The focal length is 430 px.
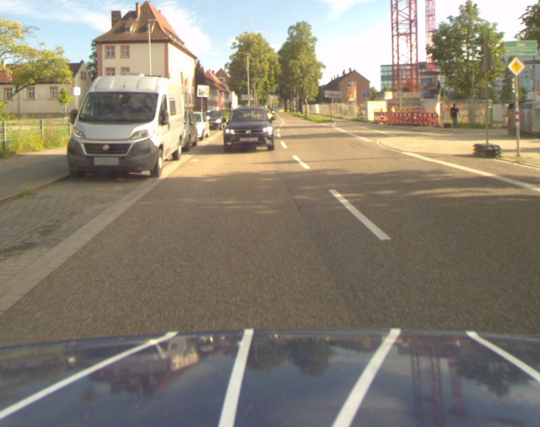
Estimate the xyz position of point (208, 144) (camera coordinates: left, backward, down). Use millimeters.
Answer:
(3026, -20561, -3320)

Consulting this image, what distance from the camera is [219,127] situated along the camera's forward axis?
104ft

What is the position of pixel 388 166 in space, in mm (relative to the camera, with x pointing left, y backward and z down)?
(-3079, -11544, -1284)

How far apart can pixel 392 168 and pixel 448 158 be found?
2.91 m

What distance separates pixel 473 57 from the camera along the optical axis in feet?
106

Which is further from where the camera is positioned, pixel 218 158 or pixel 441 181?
pixel 218 158

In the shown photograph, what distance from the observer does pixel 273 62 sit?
6982 cm

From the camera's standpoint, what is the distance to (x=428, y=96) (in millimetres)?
33289

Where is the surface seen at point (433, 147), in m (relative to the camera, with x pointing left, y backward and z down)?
(-5.72, -15.52, -2.36)

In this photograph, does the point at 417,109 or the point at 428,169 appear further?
the point at 417,109

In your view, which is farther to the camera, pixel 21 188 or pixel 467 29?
pixel 467 29

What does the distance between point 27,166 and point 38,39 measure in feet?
22.8

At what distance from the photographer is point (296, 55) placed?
235 feet

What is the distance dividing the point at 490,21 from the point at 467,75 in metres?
4.39

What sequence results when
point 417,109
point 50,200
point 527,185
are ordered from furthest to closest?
point 417,109
point 527,185
point 50,200

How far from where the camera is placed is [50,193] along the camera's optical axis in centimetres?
875

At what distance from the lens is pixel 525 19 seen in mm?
21668

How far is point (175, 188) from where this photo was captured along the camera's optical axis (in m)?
9.31

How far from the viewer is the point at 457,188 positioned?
8306 millimetres

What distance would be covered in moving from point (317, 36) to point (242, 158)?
2669 inches

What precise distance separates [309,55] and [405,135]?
49510 millimetres

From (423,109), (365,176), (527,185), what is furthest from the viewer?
(423,109)

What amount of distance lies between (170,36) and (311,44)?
2240 centimetres
